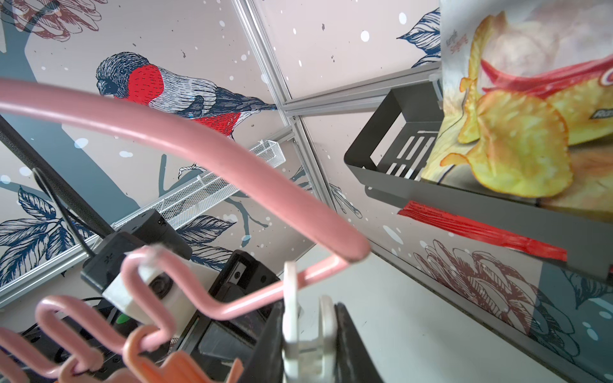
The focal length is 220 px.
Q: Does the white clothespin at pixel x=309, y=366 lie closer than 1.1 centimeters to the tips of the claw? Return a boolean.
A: false
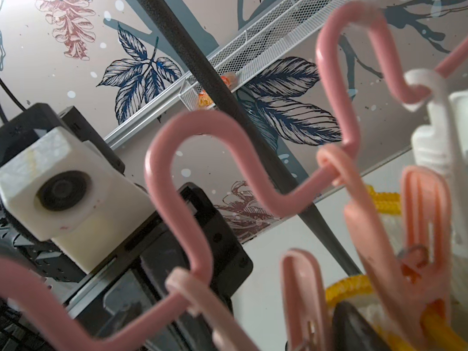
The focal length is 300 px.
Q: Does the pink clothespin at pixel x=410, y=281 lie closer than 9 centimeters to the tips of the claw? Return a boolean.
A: true
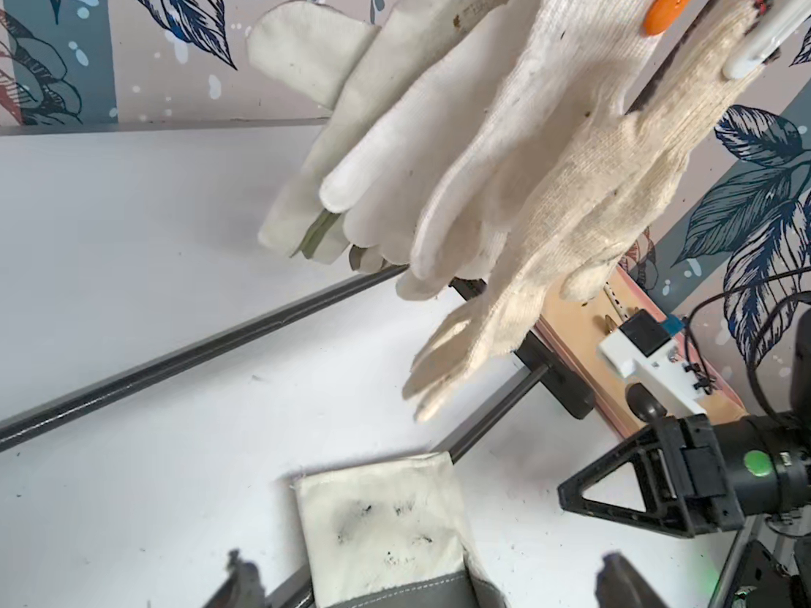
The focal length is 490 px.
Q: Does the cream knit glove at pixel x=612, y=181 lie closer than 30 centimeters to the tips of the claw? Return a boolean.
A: true
